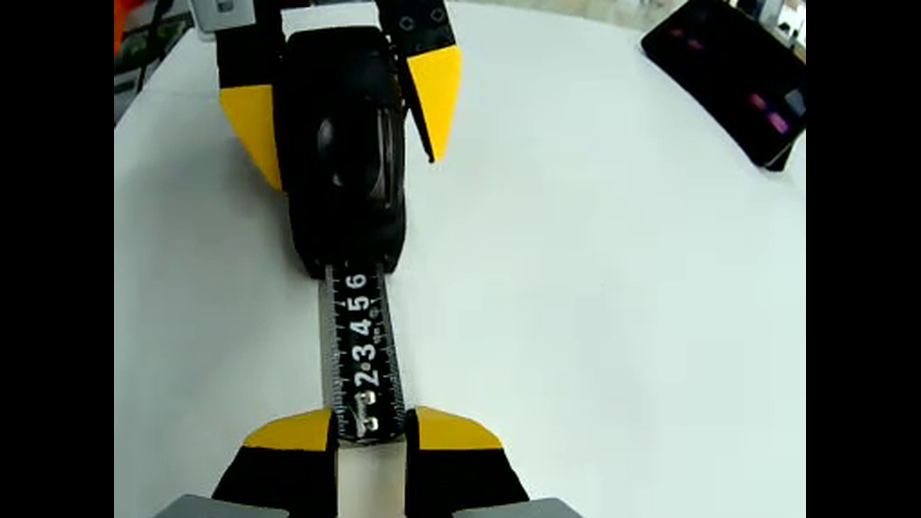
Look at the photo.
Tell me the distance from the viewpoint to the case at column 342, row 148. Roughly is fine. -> 12 cm.
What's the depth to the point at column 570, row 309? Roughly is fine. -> 18 cm.
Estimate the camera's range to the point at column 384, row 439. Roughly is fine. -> 12 cm.
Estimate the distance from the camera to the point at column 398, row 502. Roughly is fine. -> 12 cm.
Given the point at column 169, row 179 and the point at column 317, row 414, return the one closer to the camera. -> The point at column 317, row 414.
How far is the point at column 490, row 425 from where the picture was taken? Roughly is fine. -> 14 cm.
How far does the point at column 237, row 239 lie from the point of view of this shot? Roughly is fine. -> 17 cm.
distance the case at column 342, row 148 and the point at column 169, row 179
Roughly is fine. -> 15 cm.
